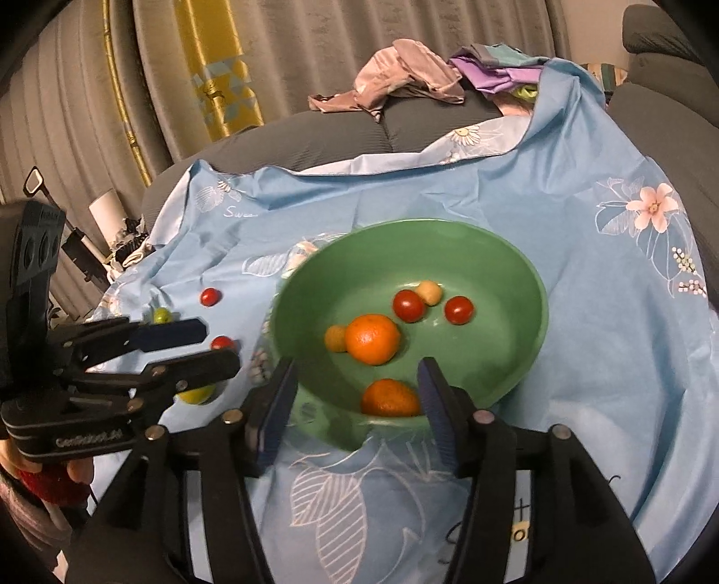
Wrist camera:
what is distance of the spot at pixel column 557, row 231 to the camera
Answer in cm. ~33.5 cm
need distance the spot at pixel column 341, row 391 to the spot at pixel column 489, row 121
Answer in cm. ~54.5 cm
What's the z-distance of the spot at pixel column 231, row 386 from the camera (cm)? ~25.0 cm
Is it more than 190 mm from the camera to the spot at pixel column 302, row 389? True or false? false
